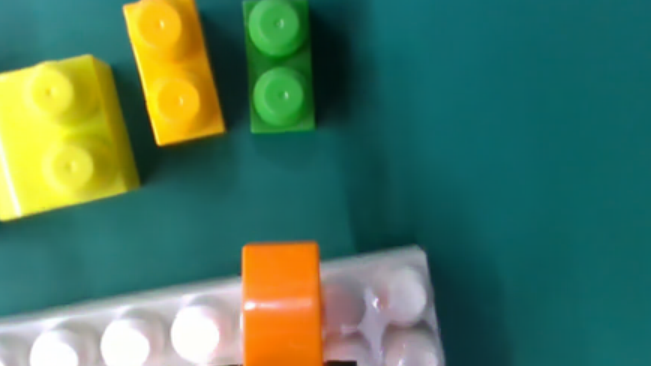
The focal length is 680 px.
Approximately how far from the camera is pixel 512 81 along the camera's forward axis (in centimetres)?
35.6

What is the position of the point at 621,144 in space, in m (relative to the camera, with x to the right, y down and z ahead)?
(0.154, -0.020, 0.364)

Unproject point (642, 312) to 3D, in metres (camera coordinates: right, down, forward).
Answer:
(0.169, 0.069, 0.370)

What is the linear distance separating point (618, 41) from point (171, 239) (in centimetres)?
25.2

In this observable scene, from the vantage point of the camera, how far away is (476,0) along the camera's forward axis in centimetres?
35.2

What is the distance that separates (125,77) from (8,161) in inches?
2.83

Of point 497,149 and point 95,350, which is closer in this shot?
point 95,350

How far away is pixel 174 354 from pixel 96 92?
0.13m

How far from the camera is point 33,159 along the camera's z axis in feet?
0.97

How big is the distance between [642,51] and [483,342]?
0.17 m

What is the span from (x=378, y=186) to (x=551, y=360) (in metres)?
0.13

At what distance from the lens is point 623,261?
367mm

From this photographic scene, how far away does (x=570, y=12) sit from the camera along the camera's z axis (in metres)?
0.36

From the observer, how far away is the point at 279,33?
1.001 ft

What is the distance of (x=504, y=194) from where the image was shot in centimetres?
35.9

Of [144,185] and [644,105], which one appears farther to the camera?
[644,105]

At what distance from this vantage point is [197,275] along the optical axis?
0.34m

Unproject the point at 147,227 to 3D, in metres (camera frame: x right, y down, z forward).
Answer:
(-0.091, 0.023, 0.341)

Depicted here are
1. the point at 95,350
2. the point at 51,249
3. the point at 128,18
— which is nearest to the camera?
the point at 128,18

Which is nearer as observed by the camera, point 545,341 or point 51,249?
point 51,249

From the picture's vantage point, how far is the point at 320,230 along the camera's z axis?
350 mm

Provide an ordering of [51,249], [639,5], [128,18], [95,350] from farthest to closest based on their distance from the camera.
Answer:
[639,5], [51,249], [95,350], [128,18]

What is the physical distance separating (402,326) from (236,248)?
93mm
